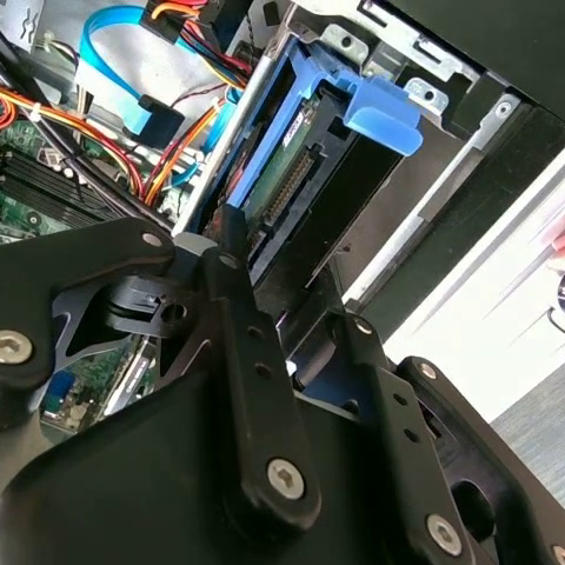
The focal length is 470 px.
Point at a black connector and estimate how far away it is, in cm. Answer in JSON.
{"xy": [163, 124], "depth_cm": 14.7}
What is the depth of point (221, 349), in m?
0.09
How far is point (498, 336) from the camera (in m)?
0.41
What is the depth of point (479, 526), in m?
0.09
